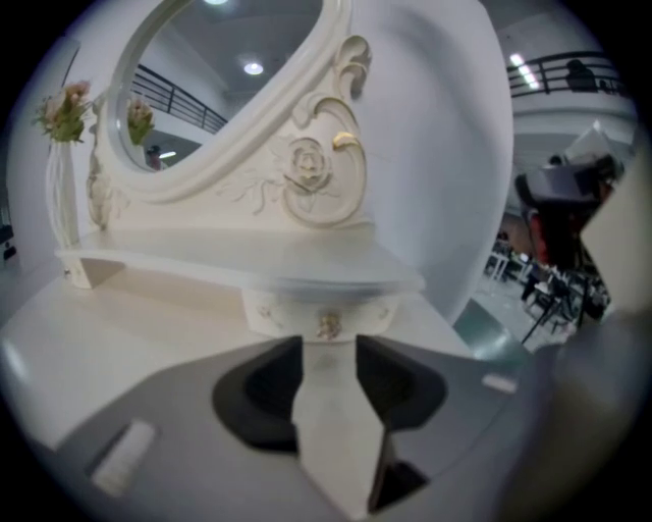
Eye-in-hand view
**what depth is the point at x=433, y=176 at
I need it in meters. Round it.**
0.24 m

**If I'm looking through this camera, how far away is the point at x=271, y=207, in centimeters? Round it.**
20 cm

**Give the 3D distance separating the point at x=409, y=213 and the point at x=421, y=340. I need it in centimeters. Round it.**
22 cm

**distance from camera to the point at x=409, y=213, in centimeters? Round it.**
27 cm

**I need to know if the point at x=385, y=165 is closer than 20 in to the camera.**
yes

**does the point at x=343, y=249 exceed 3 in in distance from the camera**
yes

